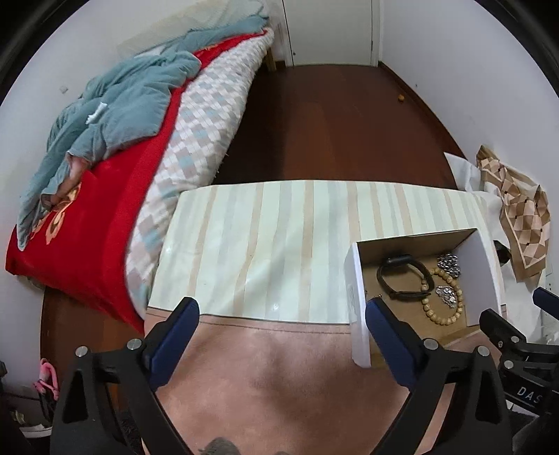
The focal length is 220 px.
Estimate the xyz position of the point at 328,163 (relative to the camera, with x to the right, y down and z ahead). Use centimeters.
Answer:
(21.9, -34.0, 93.1)

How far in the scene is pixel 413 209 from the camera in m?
0.28

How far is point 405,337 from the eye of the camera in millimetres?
72

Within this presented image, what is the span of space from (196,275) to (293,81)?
5.692ft

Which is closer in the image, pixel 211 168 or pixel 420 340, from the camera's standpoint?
pixel 420 340

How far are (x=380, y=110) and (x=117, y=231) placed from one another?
1.47m

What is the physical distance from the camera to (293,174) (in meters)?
0.93

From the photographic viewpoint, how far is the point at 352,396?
18.9 centimetres

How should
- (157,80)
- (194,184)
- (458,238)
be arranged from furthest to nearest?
(157,80), (194,184), (458,238)

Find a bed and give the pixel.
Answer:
(115, 168)

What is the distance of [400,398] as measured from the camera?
0.570 feet

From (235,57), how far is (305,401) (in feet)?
3.74

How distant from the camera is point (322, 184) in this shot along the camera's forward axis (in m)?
0.32

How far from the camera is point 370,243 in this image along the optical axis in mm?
205

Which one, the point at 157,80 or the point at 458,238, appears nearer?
the point at 458,238

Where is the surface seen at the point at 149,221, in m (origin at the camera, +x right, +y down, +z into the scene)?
(-0.216, -0.027, 0.305)

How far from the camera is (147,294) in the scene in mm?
280

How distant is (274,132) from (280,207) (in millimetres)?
944
